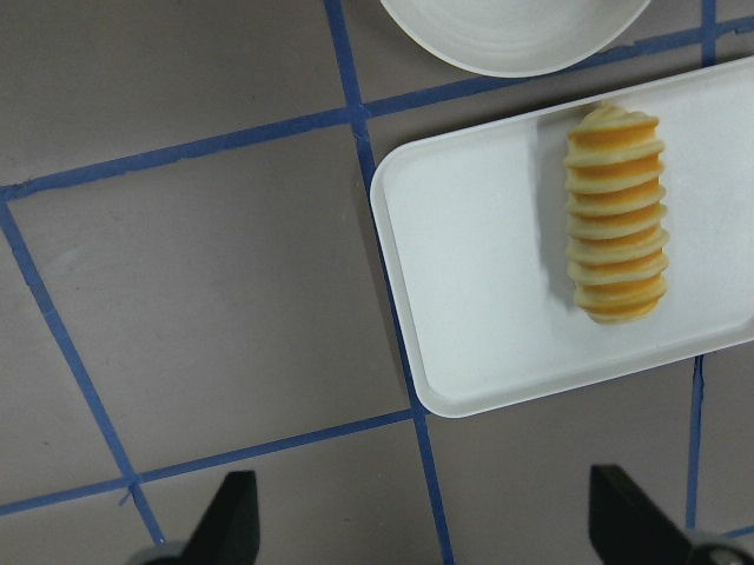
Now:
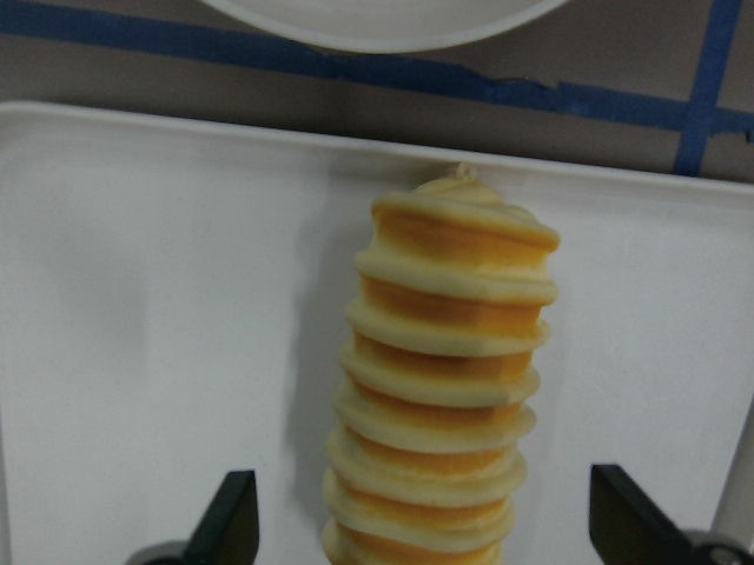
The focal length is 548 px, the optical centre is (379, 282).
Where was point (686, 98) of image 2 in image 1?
[699, 24]
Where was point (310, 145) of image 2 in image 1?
[527, 117]
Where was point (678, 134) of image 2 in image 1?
[700, 44]
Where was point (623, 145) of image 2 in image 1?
[674, 60]
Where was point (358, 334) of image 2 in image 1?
[576, 194]
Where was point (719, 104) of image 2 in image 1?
[717, 20]
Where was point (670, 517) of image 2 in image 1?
[748, 242]
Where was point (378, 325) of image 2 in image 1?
[589, 186]
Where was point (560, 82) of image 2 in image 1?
[634, 41]
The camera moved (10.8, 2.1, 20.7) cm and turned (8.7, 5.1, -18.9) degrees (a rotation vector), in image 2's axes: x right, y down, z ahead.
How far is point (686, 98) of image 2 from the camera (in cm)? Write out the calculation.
Match in image 1: (699, 24)
Lens distortion: small
Corrected for the turn = (699, 24) rotated by (-8.7, -5.1, 18.9) degrees = (672, 225)
Parallax in y = 225 - 98 = 127 px
Pixels from centre = 225 - 282 = -57 px
Depth = (focal length * move down - pixels from centre * move ahead) / parallax = (548 * 2.1 - (-57) * 20.7) / 127 = (1150.8 - (-1179.9)) / 127 = 2330.7 / 127 = 18.4 cm
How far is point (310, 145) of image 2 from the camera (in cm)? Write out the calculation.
Match in image 1: (527, 117)
Lens distortion: small
Corrected for the turn = (527, 117) rotated by (-8.7, -5.1, 18.9) degrees = (503, 251)
Parallax in x = 503 - 310 = 193 px
Pixels from centre = 503 - 379 = 124 px
Depth = (focal length * move right - pixels from centre * move ahead) / parallax = (548 * 10.8 - 124 * 20.7) / 193 = (5918.4 - 2566.8) / 193 = 3351.6 / 193 = 17.4 cm
